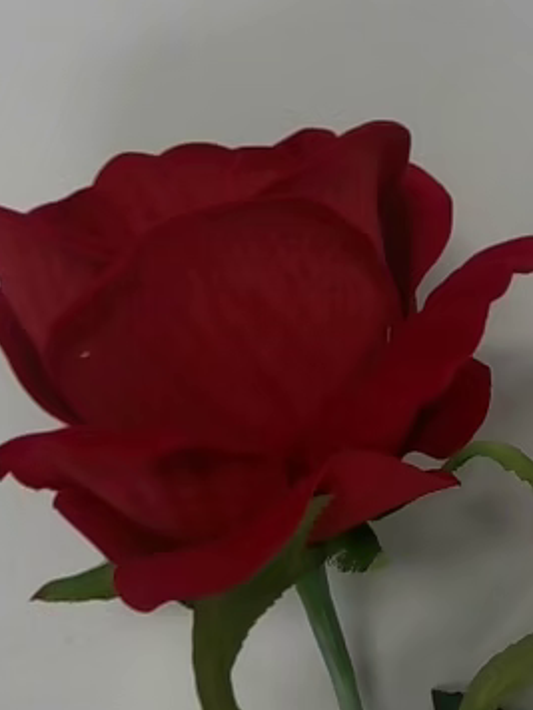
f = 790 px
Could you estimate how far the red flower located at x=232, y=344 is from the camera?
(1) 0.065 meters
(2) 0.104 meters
(2) 0.104 meters
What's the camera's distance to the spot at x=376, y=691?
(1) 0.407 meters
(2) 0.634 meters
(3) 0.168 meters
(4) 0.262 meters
(3) 0.168 meters
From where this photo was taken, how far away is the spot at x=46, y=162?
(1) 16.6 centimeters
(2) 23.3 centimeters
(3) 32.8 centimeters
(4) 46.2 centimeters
(1) 16.6 centimeters
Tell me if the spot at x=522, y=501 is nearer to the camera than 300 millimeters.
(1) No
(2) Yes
(2) Yes
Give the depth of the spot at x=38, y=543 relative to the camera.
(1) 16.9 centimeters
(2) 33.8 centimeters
(1) 16.9 centimeters
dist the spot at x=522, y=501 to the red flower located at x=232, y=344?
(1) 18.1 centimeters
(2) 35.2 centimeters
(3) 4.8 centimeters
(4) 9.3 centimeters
(4) 9.3 centimeters
